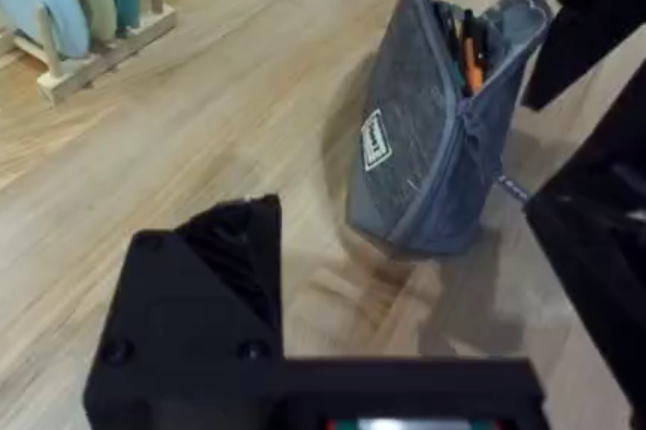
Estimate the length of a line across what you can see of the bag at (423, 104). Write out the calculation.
Real size ≈ 9.4 cm
Endpoints: (368, 86), (507, 132)
Size in the image = √((507 − 368)² + (132 − 86)²) = 146 px
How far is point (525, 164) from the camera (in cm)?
39.8
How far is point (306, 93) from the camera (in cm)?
41.9
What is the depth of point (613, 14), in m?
0.275
